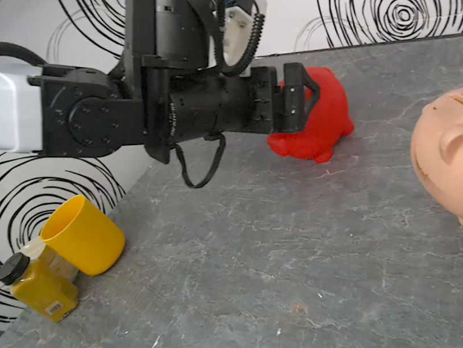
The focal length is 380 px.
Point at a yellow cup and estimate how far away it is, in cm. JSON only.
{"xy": [80, 231], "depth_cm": 55.5}
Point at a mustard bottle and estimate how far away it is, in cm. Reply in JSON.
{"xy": [39, 282], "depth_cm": 53.3}
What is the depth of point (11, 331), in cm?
61.6
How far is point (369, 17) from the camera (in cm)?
67.8
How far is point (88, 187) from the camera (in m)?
0.762
